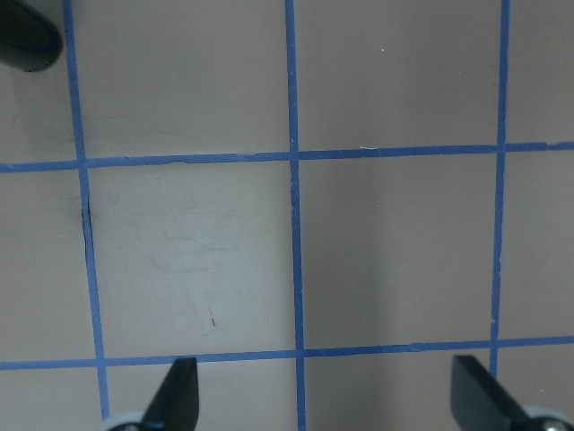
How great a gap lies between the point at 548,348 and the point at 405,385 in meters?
0.184

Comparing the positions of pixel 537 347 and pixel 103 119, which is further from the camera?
pixel 537 347

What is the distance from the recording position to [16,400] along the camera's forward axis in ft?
1.652

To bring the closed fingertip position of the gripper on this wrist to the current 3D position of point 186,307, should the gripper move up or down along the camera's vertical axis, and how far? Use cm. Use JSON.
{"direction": "down", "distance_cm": 5.2}

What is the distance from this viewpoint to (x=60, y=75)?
0.459 m

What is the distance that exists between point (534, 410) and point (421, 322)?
193 mm

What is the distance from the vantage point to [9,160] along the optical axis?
46.8cm

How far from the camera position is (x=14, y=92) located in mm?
460

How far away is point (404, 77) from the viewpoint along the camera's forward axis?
1.539 ft

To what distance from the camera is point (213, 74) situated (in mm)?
462

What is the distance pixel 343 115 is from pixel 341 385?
0.327 metres

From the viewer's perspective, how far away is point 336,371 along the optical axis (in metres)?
0.511

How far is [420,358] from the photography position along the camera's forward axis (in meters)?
0.513

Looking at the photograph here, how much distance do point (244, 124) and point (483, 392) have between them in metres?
0.397

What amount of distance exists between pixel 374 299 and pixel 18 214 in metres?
0.427

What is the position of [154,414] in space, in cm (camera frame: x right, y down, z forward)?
(-3.7, 5.4, 11.1)

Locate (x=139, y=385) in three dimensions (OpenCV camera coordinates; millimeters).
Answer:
(-185, 209, 506)

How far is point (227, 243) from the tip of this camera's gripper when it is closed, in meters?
0.339

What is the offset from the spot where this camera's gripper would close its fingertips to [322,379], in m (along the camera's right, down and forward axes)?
(0.027, 0.145, 0.352)

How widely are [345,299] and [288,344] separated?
0.089 m

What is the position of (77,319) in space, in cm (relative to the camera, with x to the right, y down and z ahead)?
(-25.4, 12.4, 49.3)

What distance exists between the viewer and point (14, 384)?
501mm

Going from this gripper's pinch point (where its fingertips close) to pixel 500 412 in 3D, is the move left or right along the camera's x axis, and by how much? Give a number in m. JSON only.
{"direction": "right", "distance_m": 0.044}

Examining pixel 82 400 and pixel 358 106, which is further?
pixel 82 400

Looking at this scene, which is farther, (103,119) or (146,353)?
(146,353)
